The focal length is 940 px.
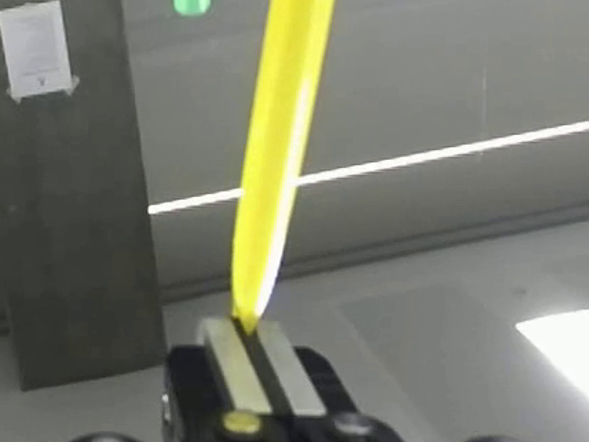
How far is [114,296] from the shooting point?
133.39 inches

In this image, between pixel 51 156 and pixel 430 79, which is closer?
pixel 51 156

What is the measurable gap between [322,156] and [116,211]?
989 mm

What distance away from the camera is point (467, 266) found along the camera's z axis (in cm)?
373.1

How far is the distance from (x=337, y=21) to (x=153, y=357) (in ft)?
4.72

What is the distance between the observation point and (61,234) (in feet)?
10.61

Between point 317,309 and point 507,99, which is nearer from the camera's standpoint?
point 317,309

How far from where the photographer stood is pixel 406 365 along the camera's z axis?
9.632 ft

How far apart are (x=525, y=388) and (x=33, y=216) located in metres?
1.62

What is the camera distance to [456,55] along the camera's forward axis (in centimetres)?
393.3

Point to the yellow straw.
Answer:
(300, 32)

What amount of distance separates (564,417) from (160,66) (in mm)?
1872

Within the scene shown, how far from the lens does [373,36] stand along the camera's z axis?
149.24 inches

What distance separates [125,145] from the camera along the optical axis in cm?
318.3

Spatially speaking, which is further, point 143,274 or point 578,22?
point 578,22

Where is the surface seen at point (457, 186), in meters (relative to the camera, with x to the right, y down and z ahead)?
(0.631, -0.136, 4.139)

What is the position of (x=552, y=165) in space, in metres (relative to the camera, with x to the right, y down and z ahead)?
(1.006, -0.218, 4.242)

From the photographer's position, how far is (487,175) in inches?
164.05
